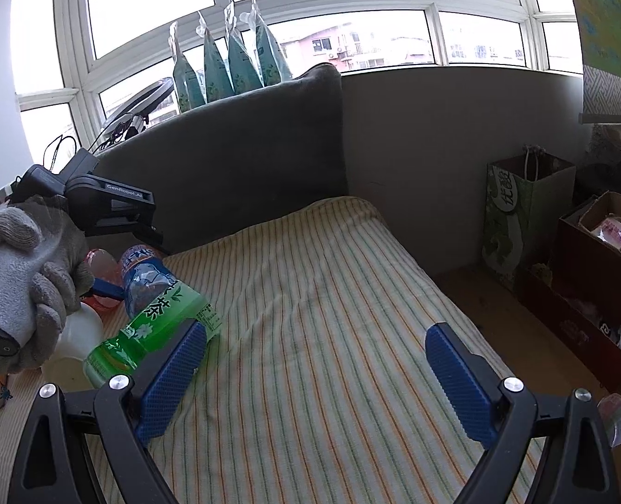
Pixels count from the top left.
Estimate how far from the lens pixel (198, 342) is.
10.5 cm

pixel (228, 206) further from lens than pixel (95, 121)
No

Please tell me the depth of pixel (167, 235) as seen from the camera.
41.7 cm

